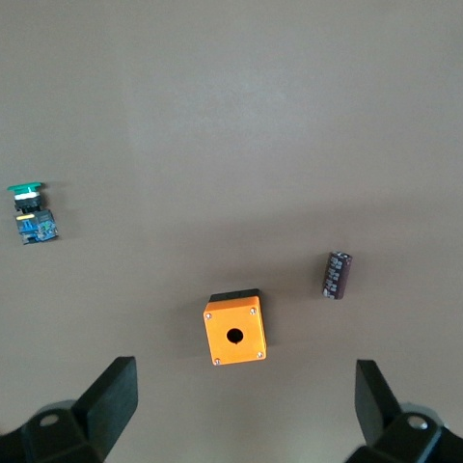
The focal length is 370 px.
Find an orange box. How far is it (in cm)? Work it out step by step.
Location: (231, 313)
Edge pixels: (229, 292), (238, 362)
Apparent size = sqrt((238 - 229)^2 + (362 - 292)^2) = 71 px
Real size: about 9.5 cm
Depth = focal length * real size / apparent size = 370 * 9.5 / 71 = 49.5 cm
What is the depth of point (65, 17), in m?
0.460
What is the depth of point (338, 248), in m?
0.531
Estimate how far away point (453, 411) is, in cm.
59.5
